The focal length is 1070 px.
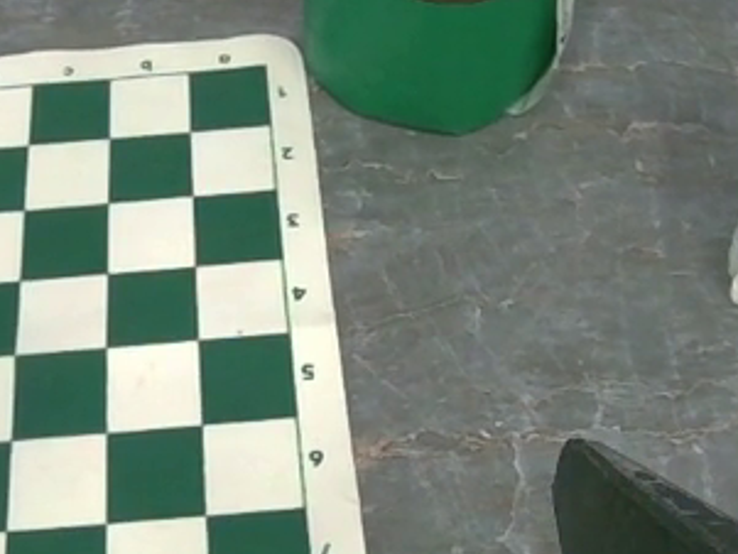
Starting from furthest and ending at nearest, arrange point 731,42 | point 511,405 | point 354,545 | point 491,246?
point 731,42 → point 491,246 → point 511,405 → point 354,545

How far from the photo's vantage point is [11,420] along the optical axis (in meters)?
0.40

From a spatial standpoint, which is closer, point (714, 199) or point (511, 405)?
point (511, 405)

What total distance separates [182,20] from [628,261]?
0.796 feet

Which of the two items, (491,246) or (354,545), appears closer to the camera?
(354,545)

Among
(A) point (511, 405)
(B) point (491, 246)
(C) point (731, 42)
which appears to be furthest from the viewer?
(C) point (731, 42)

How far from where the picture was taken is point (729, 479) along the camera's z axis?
15.98 inches

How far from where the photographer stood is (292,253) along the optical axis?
0.45 metres

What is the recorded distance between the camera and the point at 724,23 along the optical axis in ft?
1.77

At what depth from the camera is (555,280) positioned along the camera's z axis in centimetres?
45.1

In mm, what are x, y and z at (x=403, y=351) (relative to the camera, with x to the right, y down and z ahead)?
(12, 30, 429)

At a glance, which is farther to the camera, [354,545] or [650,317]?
[650,317]

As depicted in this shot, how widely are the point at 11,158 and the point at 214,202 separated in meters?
0.10

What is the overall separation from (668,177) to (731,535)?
39.2 cm

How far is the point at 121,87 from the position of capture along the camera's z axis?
49.7 cm

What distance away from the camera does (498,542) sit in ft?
1.27

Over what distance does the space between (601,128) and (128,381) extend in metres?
0.24

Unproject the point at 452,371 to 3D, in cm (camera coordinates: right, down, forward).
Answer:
(3.2, 3.8, 42.5)

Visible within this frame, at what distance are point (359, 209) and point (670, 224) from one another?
0.435 ft

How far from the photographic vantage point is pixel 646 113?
0.50m

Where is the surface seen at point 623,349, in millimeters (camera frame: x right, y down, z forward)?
(100, 30, 434)

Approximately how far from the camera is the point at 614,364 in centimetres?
43.0

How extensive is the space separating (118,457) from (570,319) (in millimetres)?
189
